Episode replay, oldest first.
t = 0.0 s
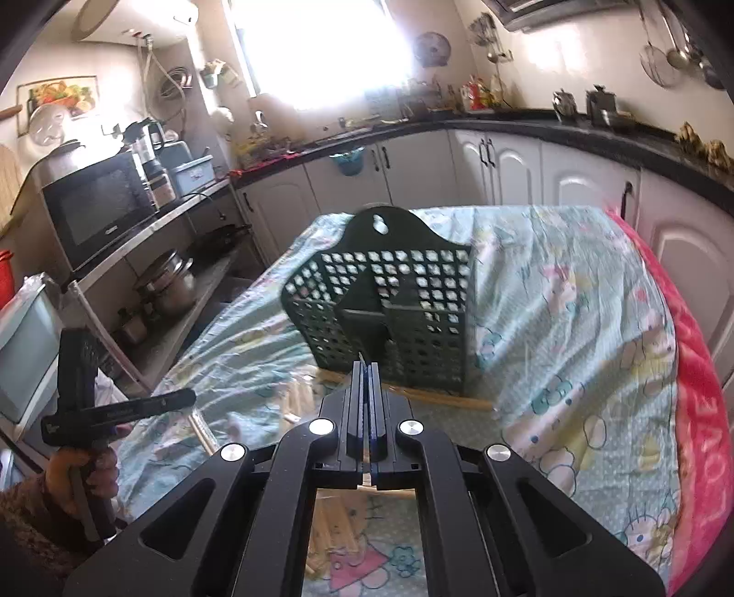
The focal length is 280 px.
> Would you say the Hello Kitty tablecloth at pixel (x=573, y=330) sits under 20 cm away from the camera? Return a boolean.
false
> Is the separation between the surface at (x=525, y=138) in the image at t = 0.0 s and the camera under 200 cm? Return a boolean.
true
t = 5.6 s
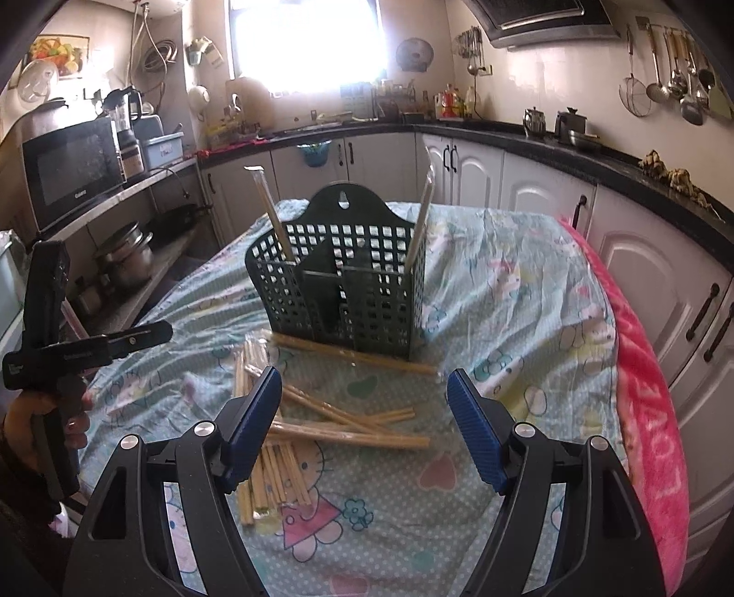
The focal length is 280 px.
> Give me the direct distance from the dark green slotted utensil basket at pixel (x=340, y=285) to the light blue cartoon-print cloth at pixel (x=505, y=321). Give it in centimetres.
20.7 cm
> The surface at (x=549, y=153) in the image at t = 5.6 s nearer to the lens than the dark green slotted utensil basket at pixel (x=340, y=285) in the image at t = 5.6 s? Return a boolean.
false
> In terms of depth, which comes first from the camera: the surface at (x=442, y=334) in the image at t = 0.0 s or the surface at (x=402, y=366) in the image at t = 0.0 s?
the surface at (x=442, y=334) in the image at t = 0.0 s
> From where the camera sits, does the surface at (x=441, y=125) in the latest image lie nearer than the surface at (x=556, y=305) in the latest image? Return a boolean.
false
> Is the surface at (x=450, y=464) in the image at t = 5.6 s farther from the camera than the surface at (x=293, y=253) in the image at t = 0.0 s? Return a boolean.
false
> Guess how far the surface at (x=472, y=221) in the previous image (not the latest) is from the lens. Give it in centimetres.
53.6 cm
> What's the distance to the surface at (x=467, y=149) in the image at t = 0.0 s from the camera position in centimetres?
119.6 cm
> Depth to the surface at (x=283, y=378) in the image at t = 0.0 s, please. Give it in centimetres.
32.9 cm
